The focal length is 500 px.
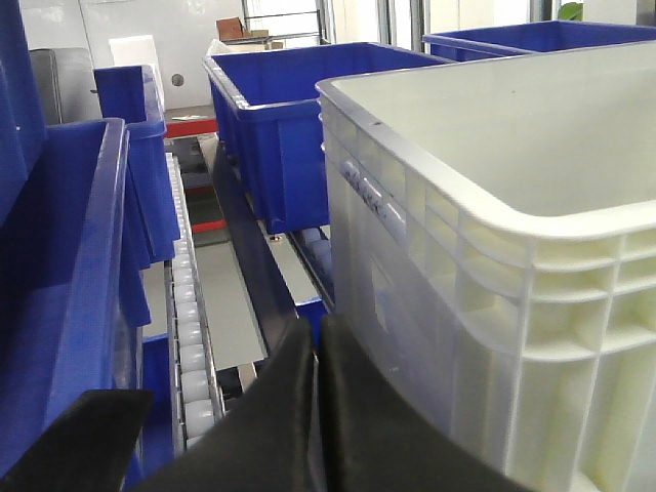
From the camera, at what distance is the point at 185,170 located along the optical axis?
1053 mm

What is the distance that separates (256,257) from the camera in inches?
22.37

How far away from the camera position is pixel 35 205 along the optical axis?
1.691 feet

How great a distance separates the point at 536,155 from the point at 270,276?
0.281 metres

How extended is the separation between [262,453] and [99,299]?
194 millimetres

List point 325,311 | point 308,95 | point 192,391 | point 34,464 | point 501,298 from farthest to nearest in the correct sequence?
1. point 308,95
2. point 325,311
3. point 192,391
4. point 501,298
5. point 34,464

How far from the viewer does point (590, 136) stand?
470 millimetres

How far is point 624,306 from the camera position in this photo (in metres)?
0.185

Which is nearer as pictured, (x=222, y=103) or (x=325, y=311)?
(x=325, y=311)

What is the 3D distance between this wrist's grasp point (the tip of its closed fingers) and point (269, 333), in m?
0.327

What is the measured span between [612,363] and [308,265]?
1.473ft

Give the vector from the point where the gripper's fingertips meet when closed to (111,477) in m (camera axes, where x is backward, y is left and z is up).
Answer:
(-0.033, 0.061, -0.045)

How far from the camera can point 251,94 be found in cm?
104.6

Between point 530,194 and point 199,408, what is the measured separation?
351mm

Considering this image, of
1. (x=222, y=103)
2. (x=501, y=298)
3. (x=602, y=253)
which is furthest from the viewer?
(x=222, y=103)

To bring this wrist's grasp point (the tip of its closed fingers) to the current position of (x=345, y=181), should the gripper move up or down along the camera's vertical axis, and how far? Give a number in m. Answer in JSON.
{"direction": "up", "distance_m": 0.061}

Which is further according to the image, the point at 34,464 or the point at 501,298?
the point at 501,298

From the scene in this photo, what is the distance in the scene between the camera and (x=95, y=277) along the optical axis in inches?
10.00

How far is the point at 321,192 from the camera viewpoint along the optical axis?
2.142 feet

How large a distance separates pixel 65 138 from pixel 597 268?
482 mm

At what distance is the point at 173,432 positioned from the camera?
382mm

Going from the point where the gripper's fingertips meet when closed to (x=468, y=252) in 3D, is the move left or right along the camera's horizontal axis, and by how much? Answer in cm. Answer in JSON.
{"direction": "right", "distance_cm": 5.8}

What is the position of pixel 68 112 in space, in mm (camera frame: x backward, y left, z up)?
(-717, 343, 158)

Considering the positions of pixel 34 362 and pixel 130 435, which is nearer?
pixel 130 435

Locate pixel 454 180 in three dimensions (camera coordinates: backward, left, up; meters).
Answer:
(-0.199, -0.055, 0.017)

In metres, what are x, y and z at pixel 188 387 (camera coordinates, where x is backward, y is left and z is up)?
(-0.434, 0.107, -0.138)

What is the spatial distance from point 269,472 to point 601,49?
1.602 ft
